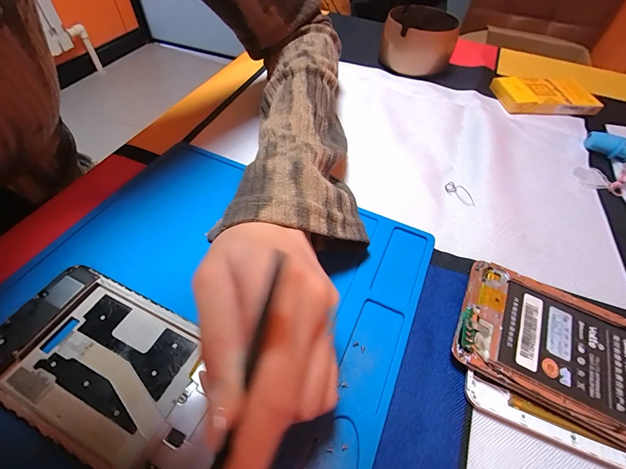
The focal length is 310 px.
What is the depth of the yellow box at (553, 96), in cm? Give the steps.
Endpoints: (493, 94), (596, 98)
Physical size ≈ 11.6 cm
Size in pixels = √((596 − 493)² + (98 − 94)²) = 103 px
Depth = focal length × physical size / size in pixels = 310 × 11.6 / 103 = 34.9 cm
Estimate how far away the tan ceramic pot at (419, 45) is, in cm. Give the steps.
Endpoints: (380, 39), (457, 39)
Physical size ≈ 9.5 cm
Size in pixels = 457 − 380 = 77 px
Depth = focal length × physical size / size in pixels = 310 × 9.5 / 77 = 38.2 cm
